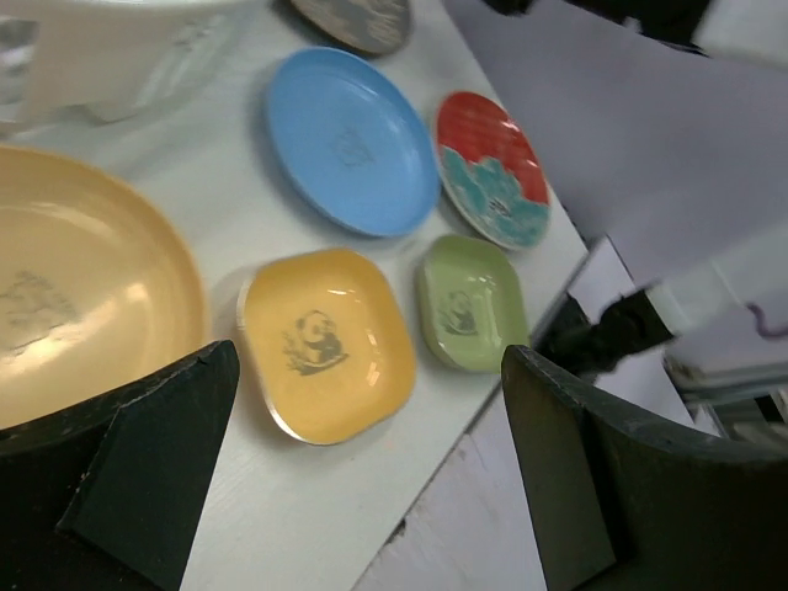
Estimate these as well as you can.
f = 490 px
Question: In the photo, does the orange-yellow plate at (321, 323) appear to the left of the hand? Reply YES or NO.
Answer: YES

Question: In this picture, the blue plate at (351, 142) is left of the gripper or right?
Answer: left

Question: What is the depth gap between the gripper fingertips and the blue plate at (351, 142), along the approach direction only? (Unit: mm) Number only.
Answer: 351

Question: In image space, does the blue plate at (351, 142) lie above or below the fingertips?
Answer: above

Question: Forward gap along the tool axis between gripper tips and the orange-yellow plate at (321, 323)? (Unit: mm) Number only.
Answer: 162

